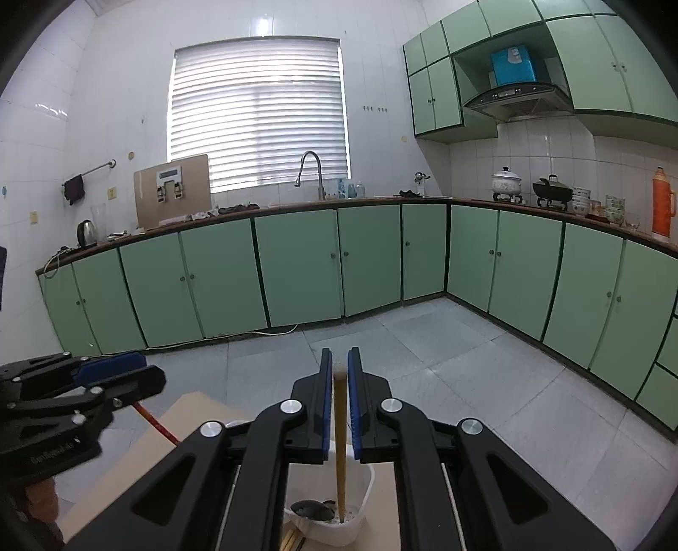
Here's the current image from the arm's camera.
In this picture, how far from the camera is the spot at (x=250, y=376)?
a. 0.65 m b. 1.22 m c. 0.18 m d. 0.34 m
b

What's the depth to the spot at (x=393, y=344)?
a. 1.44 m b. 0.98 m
a

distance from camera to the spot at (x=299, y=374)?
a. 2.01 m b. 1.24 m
b

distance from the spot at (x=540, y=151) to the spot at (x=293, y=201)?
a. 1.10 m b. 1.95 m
b

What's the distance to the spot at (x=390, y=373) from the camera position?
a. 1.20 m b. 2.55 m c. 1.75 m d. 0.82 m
a

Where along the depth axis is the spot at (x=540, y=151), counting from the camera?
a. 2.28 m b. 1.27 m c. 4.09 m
b

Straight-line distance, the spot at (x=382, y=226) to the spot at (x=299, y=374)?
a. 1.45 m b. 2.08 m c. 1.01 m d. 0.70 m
c

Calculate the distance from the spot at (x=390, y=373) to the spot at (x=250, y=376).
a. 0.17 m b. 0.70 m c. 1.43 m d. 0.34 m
b

